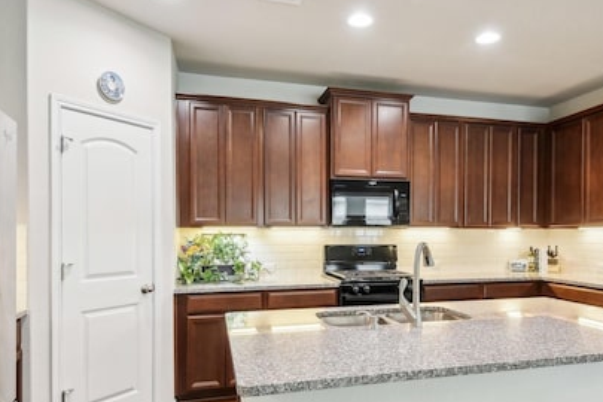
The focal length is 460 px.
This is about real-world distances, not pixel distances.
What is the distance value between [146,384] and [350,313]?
68.1 inches

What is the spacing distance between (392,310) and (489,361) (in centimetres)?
90

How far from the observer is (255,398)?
144cm

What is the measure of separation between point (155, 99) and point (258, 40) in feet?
2.73

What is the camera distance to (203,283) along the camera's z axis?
11.9 feet

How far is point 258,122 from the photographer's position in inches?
156

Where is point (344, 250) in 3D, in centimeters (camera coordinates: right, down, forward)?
(42, 48, 426)

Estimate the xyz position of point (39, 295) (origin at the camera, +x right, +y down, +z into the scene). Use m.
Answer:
(-1.42, 0.52, 2.60)

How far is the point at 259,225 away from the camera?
12.9ft

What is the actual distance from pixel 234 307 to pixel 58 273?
1.24 m

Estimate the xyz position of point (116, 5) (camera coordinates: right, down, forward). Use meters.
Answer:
(-1.11, -1.18, 2.97)

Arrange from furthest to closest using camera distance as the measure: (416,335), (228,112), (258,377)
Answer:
(228,112), (416,335), (258,377)

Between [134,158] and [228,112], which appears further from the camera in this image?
[228,112]

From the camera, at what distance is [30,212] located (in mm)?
2587

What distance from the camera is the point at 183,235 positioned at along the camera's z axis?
3970 millimetres

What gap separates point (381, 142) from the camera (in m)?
4.08

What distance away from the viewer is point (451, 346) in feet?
4.99

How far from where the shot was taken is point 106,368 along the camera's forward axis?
9.49ft

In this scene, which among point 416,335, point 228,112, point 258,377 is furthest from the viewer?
point 228,112

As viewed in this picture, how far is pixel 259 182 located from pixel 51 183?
164 cm

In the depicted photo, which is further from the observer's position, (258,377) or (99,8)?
(99,8)

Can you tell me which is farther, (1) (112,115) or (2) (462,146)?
(2) (462,146)

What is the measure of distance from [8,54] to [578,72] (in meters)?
4.11
